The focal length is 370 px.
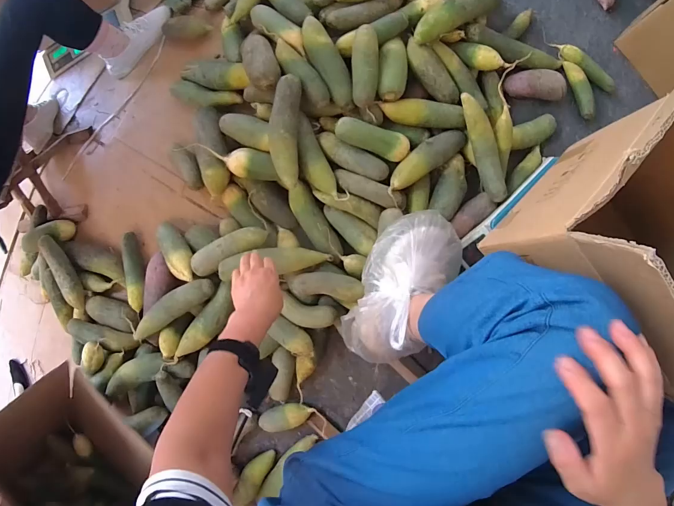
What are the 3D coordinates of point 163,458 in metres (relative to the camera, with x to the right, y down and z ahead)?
(-0.160, 0.177, 0.265)

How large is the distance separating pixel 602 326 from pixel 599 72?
0.826 metres

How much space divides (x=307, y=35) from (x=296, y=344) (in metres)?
0.598

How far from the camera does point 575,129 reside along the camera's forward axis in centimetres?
71.7

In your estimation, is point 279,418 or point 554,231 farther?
point 279,418

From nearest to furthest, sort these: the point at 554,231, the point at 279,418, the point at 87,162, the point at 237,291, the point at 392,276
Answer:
the point at 554,231
the point at 237,291
the point at 392,276
the point at 279,418
the point at 87,162

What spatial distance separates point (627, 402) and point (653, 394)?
26mm

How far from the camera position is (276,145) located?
2.089ft

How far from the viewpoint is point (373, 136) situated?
0.664 metres

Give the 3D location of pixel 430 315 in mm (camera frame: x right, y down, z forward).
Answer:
(114, 76, 440)

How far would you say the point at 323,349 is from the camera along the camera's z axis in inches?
29.21

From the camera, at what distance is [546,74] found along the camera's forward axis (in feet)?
2.173

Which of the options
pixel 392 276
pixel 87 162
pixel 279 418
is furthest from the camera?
pixel 87 162

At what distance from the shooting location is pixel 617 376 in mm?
183

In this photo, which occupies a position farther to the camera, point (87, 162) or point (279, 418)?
point (87, 162)

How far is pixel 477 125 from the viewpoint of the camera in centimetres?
64.2

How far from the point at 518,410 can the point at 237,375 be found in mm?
289

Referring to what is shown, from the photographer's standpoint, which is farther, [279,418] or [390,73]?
[279,418]

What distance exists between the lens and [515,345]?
10.17 inches

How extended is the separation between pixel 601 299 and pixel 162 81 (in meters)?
1.000

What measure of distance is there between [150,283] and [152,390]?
26.7 centimetres

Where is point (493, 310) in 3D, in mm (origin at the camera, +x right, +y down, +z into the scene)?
(139, 51, 307)

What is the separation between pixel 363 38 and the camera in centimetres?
62.0
